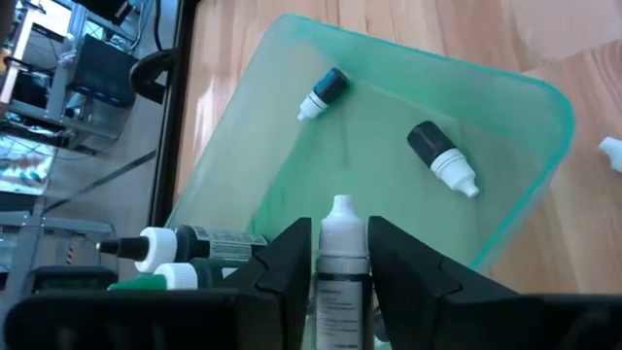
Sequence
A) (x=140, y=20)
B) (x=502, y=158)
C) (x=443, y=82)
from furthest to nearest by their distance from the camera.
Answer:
(x=140, y=20) → (x=502, y=158) → (x=443, y=82)

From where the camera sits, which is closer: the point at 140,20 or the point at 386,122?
the point at 386,122

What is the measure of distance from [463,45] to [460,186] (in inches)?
3.71

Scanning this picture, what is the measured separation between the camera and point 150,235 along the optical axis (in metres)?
0.19

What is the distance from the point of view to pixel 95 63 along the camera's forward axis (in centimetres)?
268.3

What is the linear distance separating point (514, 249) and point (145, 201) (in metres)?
2.54

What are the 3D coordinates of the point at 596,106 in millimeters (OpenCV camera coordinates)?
(134, -34, 148)

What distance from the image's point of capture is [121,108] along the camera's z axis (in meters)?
2.93

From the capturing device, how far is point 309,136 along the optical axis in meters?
0.26

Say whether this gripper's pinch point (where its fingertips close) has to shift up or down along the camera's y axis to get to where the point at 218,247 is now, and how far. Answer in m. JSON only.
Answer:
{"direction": "down", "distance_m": 0.028}

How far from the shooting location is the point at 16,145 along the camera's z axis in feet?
10.07

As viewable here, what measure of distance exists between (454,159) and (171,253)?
0.17m

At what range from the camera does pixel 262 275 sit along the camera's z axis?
6.5 cm

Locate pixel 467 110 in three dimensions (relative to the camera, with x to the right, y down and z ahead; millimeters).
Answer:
(81, -35, 164)

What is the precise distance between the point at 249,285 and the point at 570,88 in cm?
18.2

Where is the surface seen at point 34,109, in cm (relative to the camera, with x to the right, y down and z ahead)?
(-231.3, -57.0, 258.7)

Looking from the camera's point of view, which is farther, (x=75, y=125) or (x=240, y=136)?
(x=75, y=125)

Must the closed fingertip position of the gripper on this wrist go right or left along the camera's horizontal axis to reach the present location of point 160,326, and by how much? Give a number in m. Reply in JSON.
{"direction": "left", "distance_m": 0.027}

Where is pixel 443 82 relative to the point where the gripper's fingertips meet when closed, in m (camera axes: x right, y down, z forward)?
(0.050, -0.063, 0.036)

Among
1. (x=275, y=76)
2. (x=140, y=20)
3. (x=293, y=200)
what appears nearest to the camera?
(x=275, y=76)

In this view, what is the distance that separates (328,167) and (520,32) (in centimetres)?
14.4

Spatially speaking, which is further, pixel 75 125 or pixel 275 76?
pixel 75 125

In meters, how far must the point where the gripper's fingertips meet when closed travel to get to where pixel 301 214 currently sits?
0.14

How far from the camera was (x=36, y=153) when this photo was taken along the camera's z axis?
3.17 m

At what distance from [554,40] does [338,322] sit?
0.18 meters

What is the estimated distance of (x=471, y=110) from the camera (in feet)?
0.53

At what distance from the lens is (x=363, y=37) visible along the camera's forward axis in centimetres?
15.8
